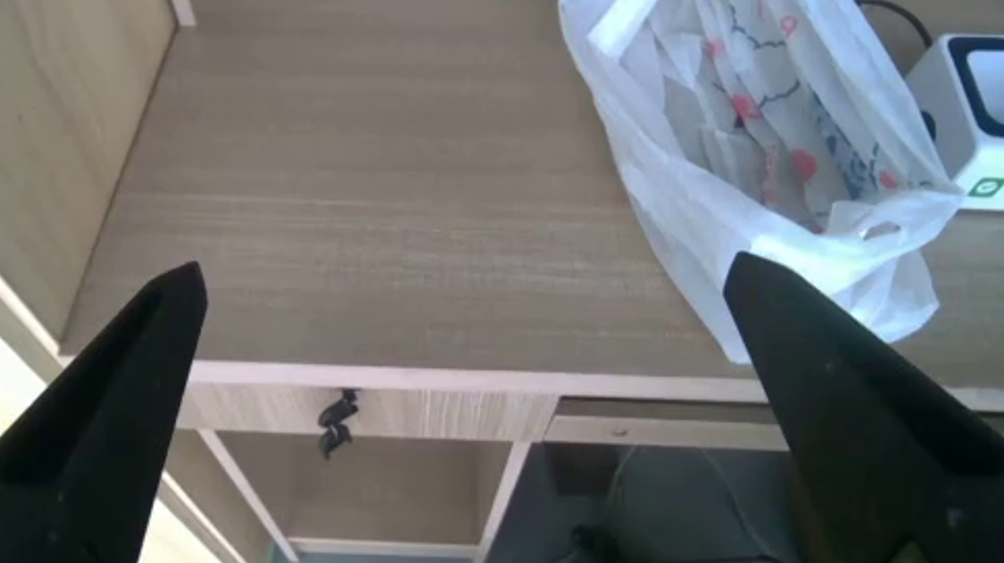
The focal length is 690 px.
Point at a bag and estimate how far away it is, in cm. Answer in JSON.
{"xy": [779, 164], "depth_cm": 49.5}
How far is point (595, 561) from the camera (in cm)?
104.3
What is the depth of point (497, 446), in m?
0.723
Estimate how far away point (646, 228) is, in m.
0.460
